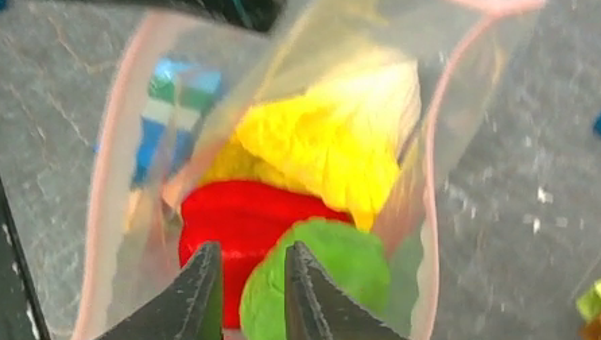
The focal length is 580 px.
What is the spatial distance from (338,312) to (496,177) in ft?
1.19

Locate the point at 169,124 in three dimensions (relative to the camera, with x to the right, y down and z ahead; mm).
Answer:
(-45, -15, 197)

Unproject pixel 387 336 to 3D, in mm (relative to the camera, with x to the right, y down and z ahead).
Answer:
(13, 25, 87)

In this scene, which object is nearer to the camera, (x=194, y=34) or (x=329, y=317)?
(x=329, y=317)

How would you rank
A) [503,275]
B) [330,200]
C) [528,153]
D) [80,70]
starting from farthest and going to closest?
[80,70], [528,153], [503,275], [330,200]

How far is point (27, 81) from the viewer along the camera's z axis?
1.649 feet

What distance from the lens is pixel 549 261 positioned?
39.7 centimetres

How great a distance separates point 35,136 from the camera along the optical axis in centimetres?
47.0

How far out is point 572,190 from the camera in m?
0.42

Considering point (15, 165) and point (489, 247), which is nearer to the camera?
point (489, 247)

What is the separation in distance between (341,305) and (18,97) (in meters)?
0.48

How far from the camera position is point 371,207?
0.28 metres

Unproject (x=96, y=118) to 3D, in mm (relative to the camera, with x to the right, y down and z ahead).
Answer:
(-171, -43, 477)

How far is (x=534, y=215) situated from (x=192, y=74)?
0.31 metres

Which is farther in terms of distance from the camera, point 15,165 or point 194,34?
point 15,165

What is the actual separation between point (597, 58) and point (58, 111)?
44.5cm

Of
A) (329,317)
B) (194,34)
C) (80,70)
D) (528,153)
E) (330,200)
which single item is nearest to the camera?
(329,317)

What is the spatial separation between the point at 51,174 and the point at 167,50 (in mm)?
318

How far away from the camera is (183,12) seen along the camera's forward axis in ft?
0.51

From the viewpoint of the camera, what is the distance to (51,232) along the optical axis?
16.60 inches

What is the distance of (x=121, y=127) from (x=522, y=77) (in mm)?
382

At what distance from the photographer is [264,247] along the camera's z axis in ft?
0.91

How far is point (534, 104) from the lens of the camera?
18.32 inches
